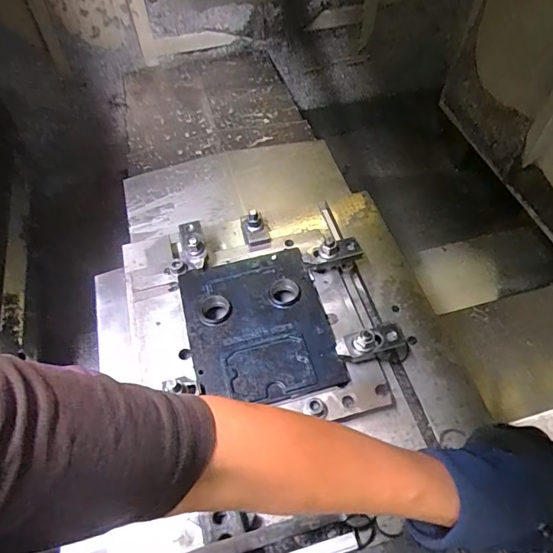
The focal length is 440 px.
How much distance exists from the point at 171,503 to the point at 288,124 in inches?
39.91

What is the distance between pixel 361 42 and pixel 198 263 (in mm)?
1078

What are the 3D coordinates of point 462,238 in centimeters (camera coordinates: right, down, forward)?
(57.3, -11.6, 136.2)

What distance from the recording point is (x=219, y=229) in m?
0.848

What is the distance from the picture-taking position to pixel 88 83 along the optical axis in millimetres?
1420

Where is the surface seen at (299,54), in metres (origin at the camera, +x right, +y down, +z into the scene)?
(0.073, -0.694, 1.384)

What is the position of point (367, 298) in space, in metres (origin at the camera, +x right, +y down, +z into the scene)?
(0.162, 0.039, 0.786)

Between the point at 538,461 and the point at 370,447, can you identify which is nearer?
the point at 370,447

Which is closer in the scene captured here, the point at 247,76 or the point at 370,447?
the point at 370,447

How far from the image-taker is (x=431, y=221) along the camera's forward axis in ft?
4.746

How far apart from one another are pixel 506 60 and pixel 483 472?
1.291 m

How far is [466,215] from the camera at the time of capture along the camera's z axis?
1.395 meters

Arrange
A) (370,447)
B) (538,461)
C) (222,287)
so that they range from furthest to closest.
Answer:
(222,287)
(538,461)
(370,447)

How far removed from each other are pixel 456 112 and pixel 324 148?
628 millimetres

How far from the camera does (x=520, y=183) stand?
1258 millimetres

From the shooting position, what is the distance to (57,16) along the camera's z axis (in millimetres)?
1291

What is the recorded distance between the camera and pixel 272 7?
1.242 m

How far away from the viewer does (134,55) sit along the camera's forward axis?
1.324 metres

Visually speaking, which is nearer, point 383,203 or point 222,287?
point 222,287

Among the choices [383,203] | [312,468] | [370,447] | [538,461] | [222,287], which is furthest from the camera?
[383,203]

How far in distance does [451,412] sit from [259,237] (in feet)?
1.374

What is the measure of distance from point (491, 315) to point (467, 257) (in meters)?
0.259

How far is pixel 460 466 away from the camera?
378 mm
